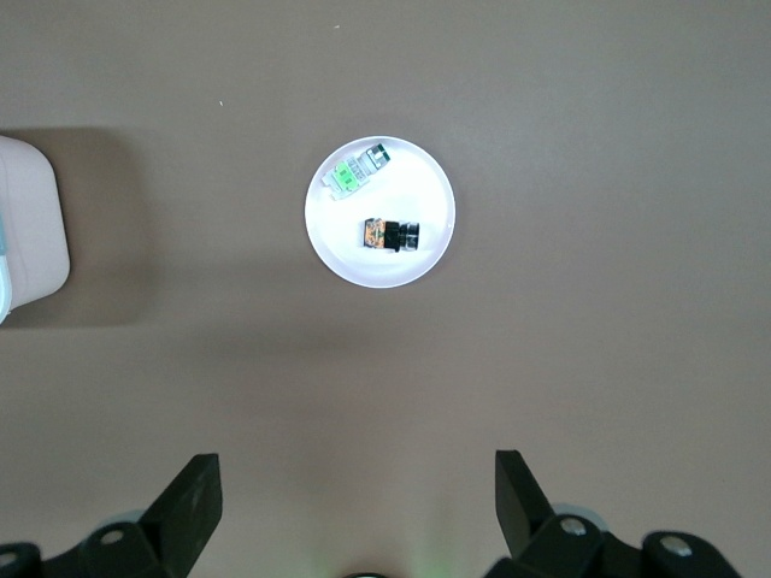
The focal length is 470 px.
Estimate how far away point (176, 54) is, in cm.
56.2
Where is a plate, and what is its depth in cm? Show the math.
Position in the image: (411, 192)
Edge pixels: (380, 136), (380, 287)
Apparent size = 287 − 136 = 151 px
Real size ≈ 18.5 cm
Distance from the camera = focal length × real size ÷ apparent size = 470 × 18.5 ÷ 151 = 57.6 cm
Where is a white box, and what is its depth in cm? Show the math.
Position in the image: (36, 259)
Edge pixels: (34, 148), (34, 300)
Apparent size = 300 − 148 = 152 px
Real size ≈ 18.4 cm
Distance from the camera = focal length × real size ÷ apparent size = 470 × 18.4 ÷ 152 = 56.9 cm
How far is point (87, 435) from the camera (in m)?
0.665
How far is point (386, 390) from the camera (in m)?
0.636
